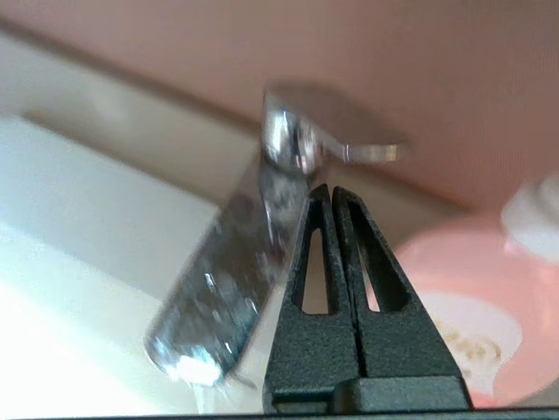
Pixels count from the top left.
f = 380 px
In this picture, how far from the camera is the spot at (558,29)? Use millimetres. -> 174 mm
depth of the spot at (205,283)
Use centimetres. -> 12.6 cm
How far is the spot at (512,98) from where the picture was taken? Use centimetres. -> 20.2 cm
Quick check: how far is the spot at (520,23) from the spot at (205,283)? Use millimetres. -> 195 mm
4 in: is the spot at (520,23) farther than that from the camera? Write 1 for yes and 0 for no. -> 1
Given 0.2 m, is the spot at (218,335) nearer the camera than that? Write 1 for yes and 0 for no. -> 1
